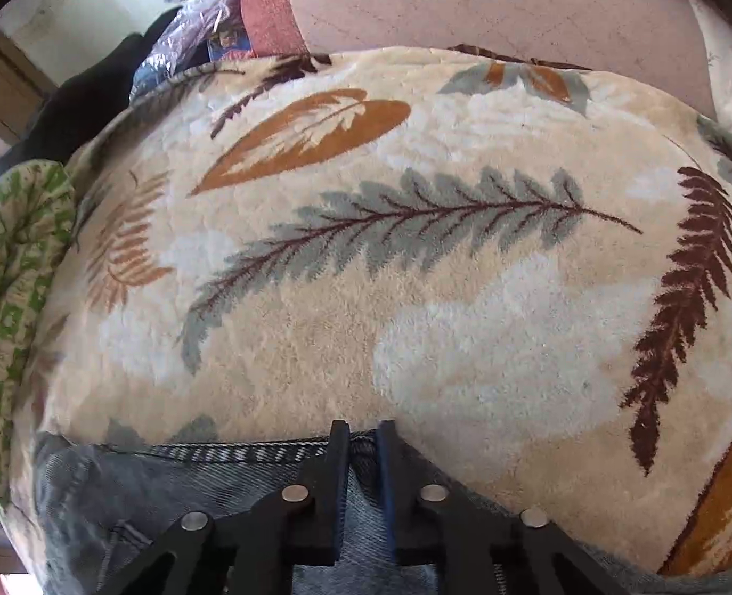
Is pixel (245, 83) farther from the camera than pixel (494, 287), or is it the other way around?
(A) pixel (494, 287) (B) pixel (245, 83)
B
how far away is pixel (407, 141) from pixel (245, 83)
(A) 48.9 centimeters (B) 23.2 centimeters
B
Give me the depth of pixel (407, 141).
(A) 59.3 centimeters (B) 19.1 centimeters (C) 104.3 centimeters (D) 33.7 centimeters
B
